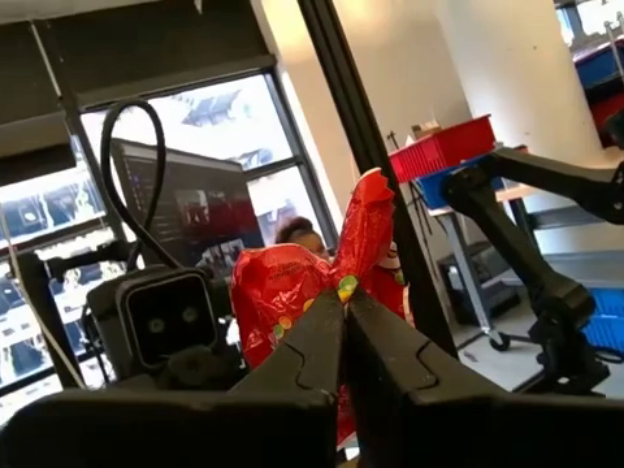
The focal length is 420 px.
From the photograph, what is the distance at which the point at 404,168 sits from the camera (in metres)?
2.70

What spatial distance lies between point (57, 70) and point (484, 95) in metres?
3.08

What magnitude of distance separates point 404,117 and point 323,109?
661 millimetres

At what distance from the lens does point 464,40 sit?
312.0 centimetres

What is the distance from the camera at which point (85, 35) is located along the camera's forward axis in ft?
9.82

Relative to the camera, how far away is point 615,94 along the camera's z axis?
2.90 metres

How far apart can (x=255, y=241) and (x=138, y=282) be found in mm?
1021

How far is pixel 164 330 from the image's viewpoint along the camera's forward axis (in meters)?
0.22

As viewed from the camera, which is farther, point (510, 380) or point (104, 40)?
point (104, 40)

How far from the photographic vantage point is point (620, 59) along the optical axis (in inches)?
112.06

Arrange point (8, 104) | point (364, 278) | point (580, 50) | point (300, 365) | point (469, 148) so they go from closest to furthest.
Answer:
point (300, 365) < point (364, 278) < point (469, 148) < point (8, 104) < point (580, 50)

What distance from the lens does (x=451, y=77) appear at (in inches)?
129.35

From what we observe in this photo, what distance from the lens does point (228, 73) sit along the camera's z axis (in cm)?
341.8

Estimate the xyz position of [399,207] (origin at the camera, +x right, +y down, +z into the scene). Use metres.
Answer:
(0.116, -0.035, 0.568)

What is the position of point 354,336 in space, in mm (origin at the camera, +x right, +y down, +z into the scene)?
(8, 20, 84)

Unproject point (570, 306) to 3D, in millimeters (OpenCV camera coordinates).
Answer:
(400, 113, 673)

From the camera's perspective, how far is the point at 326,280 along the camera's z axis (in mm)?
115

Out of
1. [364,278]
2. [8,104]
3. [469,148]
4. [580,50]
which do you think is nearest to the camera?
[364,278]

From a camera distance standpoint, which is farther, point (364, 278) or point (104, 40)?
point (104, 40)

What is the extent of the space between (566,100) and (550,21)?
51.6 cm

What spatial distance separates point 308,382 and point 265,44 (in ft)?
12.71

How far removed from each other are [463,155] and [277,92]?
1860 millimetres
